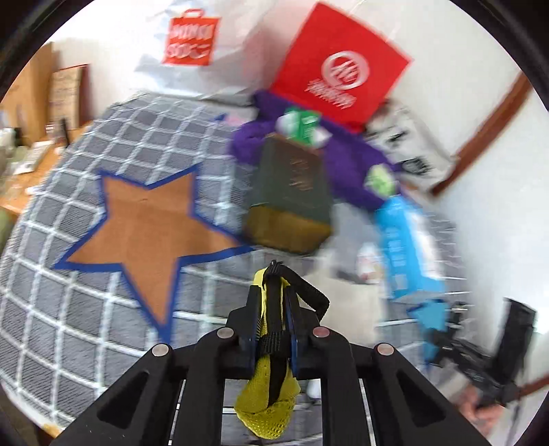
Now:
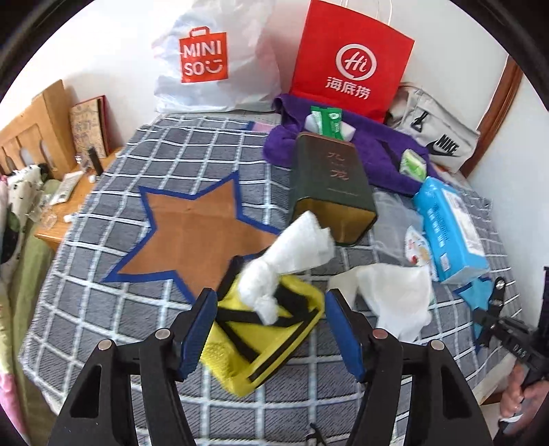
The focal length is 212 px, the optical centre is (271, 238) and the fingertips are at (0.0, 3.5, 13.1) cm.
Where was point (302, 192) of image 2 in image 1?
[258, 198]
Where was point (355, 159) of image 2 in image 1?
[319, 170]
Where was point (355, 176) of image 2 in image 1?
[315, 188]
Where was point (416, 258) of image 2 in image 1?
[366, 275]
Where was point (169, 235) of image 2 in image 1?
[120, 226]
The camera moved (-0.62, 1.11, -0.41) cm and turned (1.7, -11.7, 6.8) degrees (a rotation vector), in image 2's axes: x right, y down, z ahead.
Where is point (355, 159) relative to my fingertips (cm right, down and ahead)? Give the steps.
Match in image 1: (319, 170)
Lens distortion: too large to triangulate
Depth ~ 21.5 cm
Right of the camera ~ 9.7 cm
Down from the camera ~ -9.0 cm
Offset = (right, down, depth) - fingertips = (9.7, -9.0, 21.5) - (0.0, 3.5, 13.1) = (9.7, -12.5, 8.4) cm
Is that point where the fingertips would close? no
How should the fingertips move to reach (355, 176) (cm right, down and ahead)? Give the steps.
Match in image 1: (315, 188)
Lens distortion: small
With the camera's turn undone = (315, 188) rotated by (-1.7, 11.7, -6.8) degrees = (356, 184)
Shift in y = 184 - 176 = 8 px, too small to triangulate
Depth ~ 19.4 cm
Right of the camera ~ 8.5 cm
Down from the camera ~ -6.2 cm
Offset = (right, down, depth) - fingertips = (8.5, -6.2, 19.4) - (0.0, 3.5, 13.1) = (8.5, -9.7, 6.3) cm
Is that point where the fingertips would close? no
